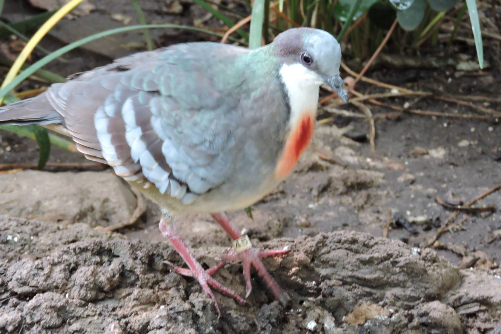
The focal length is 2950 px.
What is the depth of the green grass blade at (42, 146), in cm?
195.0
